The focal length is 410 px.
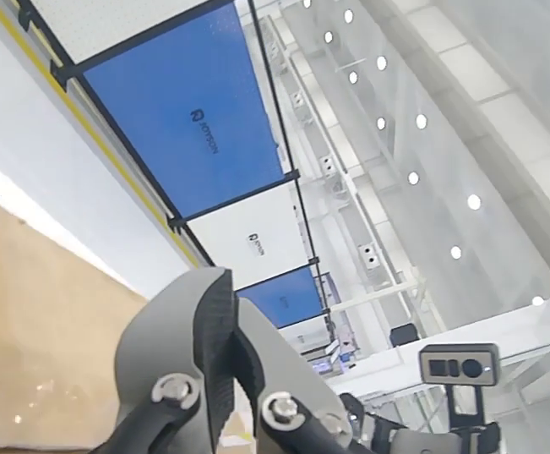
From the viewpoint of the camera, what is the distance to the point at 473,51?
558.7cm

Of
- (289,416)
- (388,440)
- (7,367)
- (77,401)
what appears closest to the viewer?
(289,416)

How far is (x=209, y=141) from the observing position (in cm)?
289.3

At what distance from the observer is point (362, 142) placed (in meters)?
7.497

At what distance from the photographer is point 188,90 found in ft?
8.446

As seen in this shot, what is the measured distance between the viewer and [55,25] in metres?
2.109

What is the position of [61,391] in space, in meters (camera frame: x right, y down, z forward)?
(-0.083, 0.063, 0.140)

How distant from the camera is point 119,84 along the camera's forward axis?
244.0cm

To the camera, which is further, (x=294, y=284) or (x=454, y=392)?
(x=294, y=284)

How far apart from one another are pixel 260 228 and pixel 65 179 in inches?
76.82

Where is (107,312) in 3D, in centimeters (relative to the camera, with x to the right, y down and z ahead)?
(-9.7, 4.9, 22.4)

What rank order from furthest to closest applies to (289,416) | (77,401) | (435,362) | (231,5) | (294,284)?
(294,284), (231,5), (435,362), (77,401), (289,416)

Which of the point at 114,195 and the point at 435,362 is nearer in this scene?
the point at 435,362

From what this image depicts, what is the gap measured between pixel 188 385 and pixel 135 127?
2.830 meters

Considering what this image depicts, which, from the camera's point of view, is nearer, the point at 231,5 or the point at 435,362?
the point at 435,362

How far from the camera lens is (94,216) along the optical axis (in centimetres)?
206.0

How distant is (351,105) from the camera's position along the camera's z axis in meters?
7.677

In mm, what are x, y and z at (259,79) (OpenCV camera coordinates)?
(-102, -899, 2698)

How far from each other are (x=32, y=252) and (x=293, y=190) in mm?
3225

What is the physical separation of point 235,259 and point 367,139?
4490 mm

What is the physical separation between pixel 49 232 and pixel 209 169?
2.618 meters

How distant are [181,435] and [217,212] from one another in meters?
3.303

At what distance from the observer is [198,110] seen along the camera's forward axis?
2.694 m
